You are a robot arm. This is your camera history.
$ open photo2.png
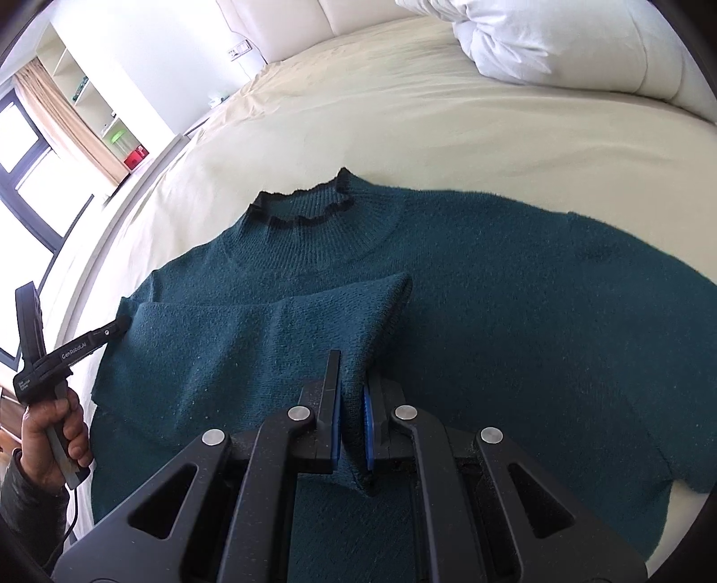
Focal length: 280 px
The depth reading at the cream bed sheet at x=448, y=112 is 0.24 m.
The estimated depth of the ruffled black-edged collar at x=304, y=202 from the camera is 0.23 m.
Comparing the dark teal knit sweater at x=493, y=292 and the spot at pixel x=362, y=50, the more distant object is the spot at pixel x=362, y=50.
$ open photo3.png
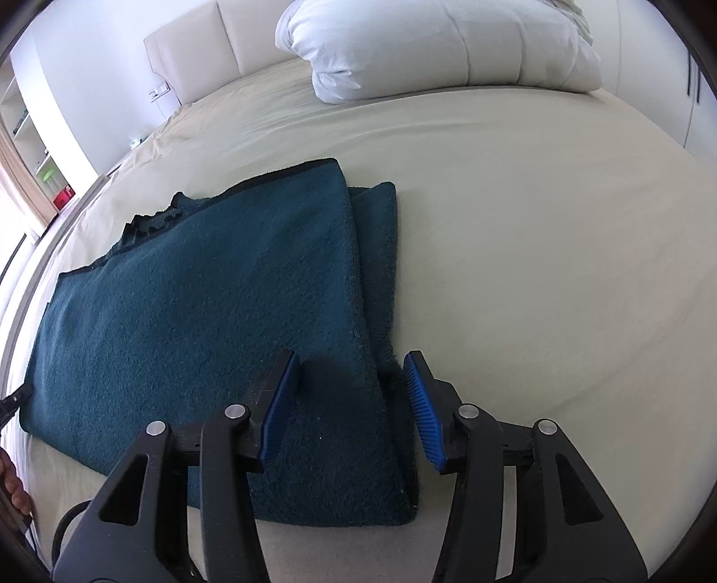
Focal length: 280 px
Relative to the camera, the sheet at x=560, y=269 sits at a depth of 0.14 m.
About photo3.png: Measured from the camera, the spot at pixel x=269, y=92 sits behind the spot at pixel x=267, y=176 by 0.33 m.
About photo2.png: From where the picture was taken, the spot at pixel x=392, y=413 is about 0.08 m away.
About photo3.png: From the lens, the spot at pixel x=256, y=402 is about 0.08 m away.
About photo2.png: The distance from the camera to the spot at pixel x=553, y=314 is 0.12 m.
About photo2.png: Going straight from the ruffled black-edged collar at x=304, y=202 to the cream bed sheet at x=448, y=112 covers 0.18 m.
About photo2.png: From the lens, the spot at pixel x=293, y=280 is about 0.19 m away.
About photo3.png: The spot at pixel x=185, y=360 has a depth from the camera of 0.14 m.
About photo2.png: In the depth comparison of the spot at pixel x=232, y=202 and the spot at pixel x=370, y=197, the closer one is the spot at pixel x=370, y=197.
